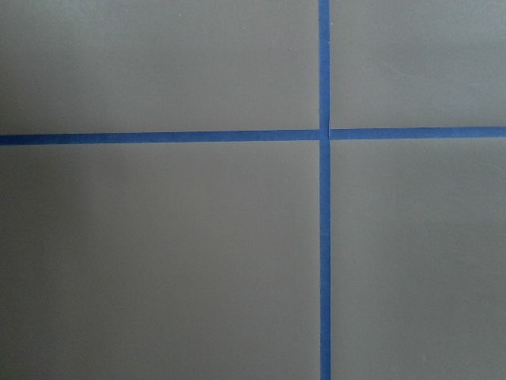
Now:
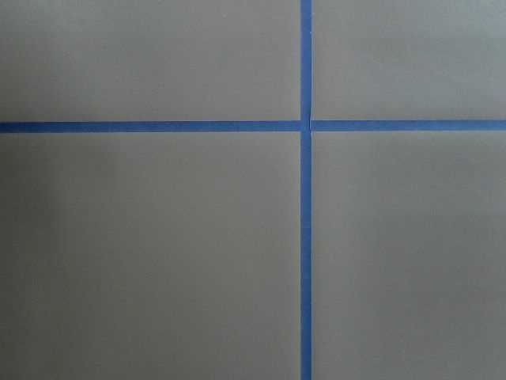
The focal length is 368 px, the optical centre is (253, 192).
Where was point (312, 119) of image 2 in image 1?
[331, 128]
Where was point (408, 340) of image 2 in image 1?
[428, 346]
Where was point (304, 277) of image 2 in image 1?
[324, 283]
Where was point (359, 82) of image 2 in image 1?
[378, 90]
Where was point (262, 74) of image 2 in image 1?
[281, 84]
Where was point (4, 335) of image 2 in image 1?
[37, 335]
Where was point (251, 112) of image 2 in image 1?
[270, 121]
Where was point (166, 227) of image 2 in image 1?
[189, 234]
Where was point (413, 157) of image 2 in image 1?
[432, 165]
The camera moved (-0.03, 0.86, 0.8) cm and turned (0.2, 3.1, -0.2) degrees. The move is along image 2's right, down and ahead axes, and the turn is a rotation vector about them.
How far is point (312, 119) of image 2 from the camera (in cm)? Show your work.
Same point in image 1: (331, 128)
Lens distortion: small
With the camera's turn undone = (331, 128) rotated by (-0.2, -3.1, 0.2) degrees = (311, 130)
Disparity in y = 130 - 119 = 11 px
Pixels from centre = 130 - 192 = -62 px
Depth = (focal length * move down - pixels from centre * move ahead) / disparity = (368 * 0.86 - (-62) * 0.8) / 11 = (316.48 - (-49.6)) / 11 = 366.08 / 11 = 33.3 cm
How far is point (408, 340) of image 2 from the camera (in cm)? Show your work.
Same point in image 1: (428, 346)
Lens distortion: small
With the camera's turn undone = (428, 346) rotated by (-0.2, -3.1, 0.2) degrees = (404, 344)
Disparity in x = 404 - 408 = -4 px, too small to triangulate
Depth by eye: about 34.3 cm
